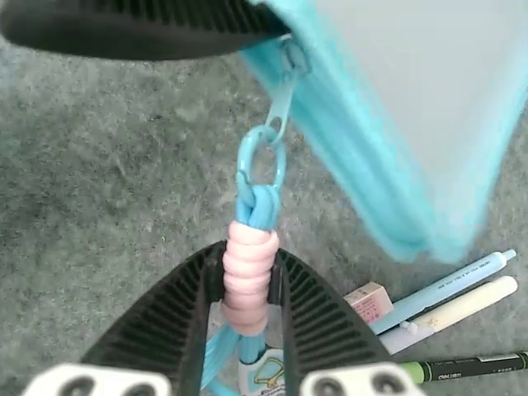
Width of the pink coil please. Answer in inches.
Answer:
0.6
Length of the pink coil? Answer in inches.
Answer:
1.4
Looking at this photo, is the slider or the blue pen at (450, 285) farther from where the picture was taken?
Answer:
blue pen
